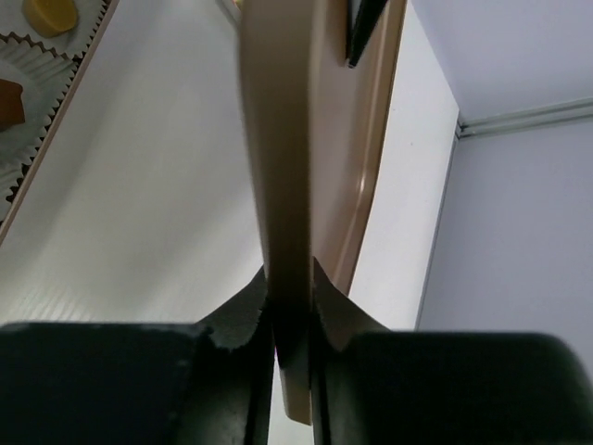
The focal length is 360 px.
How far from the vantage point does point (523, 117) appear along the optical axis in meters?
0.713

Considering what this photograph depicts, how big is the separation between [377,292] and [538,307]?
11.32 inches

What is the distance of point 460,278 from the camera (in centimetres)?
65.7

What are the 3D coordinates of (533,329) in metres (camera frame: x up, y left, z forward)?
(-0.164, -0.360, 0.550)

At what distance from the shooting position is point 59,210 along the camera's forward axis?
0.207 metres

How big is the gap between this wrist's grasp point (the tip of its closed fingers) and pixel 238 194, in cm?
16.5

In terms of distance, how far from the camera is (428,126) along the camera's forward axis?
610 millimetres

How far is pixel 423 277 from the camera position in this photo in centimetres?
58.7

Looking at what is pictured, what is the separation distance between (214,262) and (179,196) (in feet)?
0.194

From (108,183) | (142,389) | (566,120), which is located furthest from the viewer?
(566,120)

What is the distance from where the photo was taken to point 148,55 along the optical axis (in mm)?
247

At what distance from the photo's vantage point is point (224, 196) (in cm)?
29.2

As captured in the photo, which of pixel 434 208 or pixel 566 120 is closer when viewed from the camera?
pixel 434 208

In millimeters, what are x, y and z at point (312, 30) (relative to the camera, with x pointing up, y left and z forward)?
(28, -2, 53)

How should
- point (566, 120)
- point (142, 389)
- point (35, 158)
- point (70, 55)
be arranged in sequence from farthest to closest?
1. point (566, 120)
2. point (70, 55)
3. point (35, 158)
4. point (142, 389)

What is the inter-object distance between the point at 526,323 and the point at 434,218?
214 millimetres

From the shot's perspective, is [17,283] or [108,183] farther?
[108,183]

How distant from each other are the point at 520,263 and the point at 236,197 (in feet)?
1.744

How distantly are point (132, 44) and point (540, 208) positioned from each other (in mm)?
670

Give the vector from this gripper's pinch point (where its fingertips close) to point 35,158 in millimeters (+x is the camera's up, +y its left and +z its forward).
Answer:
(46, 113, 9)

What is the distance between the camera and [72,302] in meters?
0.211

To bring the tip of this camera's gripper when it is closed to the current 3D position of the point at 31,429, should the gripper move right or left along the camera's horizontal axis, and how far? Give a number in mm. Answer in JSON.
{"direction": "left", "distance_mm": 18}

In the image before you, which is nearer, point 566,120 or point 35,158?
point 35,158

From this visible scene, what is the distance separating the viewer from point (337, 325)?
8.1cm

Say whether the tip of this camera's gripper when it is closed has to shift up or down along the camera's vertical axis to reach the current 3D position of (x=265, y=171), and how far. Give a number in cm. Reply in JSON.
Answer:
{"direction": "up", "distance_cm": 2.7}

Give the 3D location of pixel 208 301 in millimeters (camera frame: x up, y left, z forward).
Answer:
(-61, 69, 279)

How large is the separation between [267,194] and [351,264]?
187 mm
